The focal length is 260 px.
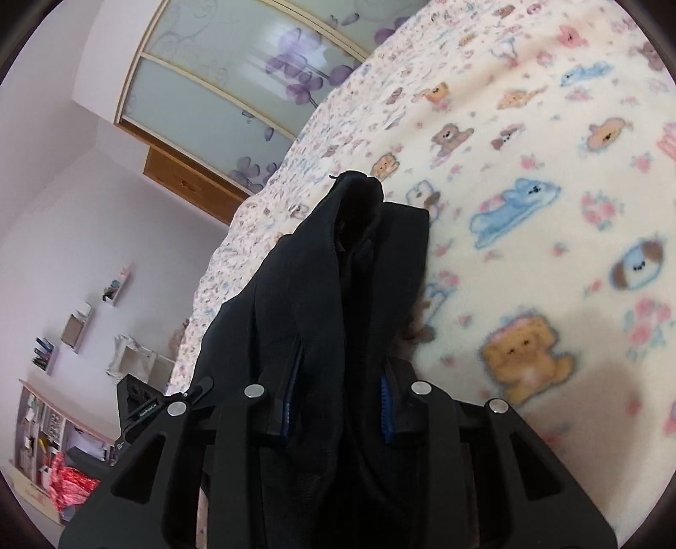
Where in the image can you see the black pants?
[321,287]

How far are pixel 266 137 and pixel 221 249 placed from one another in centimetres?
132.9

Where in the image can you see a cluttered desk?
[51, 444]

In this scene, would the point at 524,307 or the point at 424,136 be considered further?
the point at 424,136

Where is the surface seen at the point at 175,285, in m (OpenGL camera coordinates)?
(-1.776, -0.115, -2.445)

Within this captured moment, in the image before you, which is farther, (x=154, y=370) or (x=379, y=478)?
(x=154, y=370)

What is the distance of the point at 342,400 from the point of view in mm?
95

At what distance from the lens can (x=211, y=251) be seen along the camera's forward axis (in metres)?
2.980

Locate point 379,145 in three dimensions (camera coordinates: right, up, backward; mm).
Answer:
(45, 142, -258)

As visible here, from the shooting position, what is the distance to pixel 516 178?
4.27 inches

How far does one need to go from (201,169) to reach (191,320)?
5.948ft

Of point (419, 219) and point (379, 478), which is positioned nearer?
point (379, 478)

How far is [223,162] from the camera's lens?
2.051m

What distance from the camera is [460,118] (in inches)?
6.66

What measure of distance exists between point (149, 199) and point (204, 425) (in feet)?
12.006

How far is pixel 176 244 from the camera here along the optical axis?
105.30 inches

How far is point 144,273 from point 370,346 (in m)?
2.980

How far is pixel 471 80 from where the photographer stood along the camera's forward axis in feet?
0.505

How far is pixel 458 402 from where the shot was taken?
73 mm
